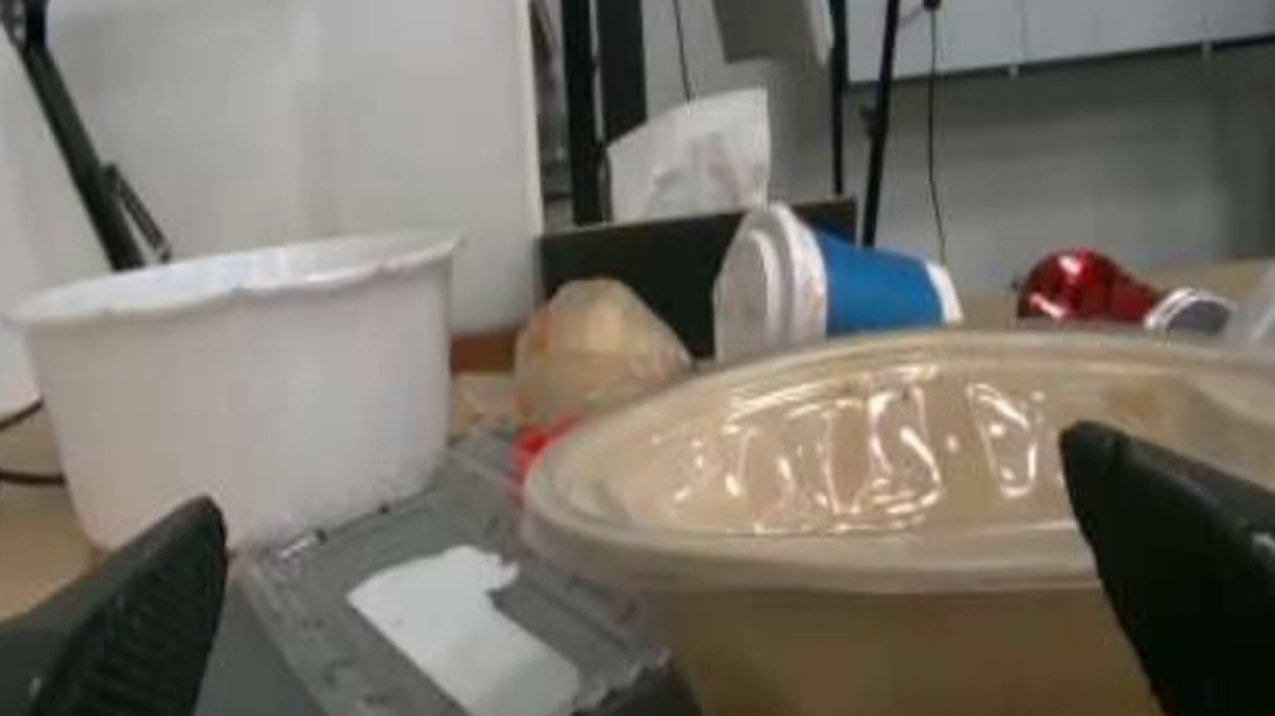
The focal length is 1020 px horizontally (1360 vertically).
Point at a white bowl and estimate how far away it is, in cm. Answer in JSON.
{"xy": [273, 382], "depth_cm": 44.1}
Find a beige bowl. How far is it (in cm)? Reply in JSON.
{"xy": [875, 658], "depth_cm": 20.8}
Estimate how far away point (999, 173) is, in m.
2.999
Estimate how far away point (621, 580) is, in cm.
21.2
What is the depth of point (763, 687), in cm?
22.1
